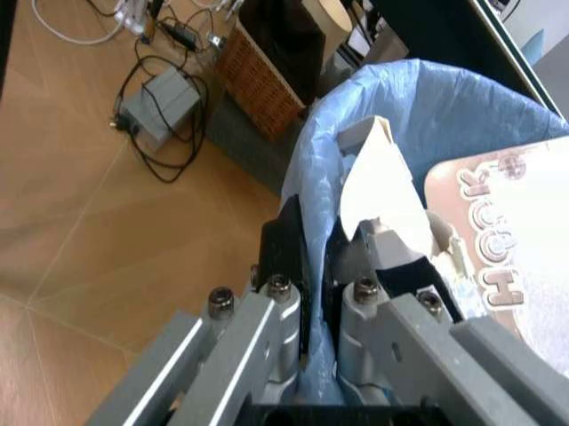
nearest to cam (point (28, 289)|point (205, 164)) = point (28, 289)
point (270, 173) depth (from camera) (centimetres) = 108
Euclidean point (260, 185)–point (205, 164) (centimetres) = 22
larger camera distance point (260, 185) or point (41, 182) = point (260, 185)
